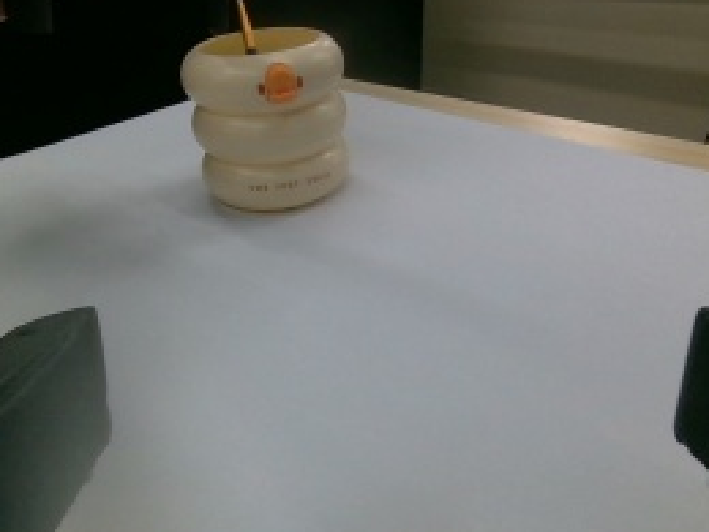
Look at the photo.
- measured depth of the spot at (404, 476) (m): 0.205
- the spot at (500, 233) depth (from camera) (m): 0.343
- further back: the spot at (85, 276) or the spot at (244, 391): spot at (85, 276)
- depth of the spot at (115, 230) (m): 0.386
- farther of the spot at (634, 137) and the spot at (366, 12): spot at (366, 12)
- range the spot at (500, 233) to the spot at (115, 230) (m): 0.245
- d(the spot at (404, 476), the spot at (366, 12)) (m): 1.239
